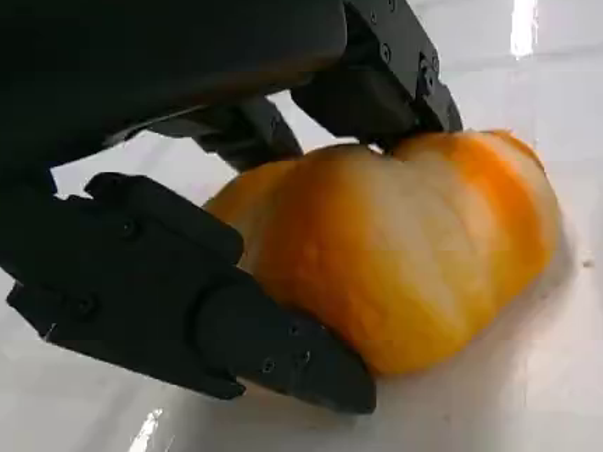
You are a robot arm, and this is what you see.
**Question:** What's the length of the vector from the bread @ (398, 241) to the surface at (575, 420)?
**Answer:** Approx. 57 mm.

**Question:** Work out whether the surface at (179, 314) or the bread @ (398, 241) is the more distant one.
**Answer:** The bread @ (398, 241).

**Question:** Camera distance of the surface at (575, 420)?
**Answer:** Approx. 119 mm.

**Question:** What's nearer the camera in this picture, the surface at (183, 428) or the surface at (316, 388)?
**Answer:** The surface at (316, 388).

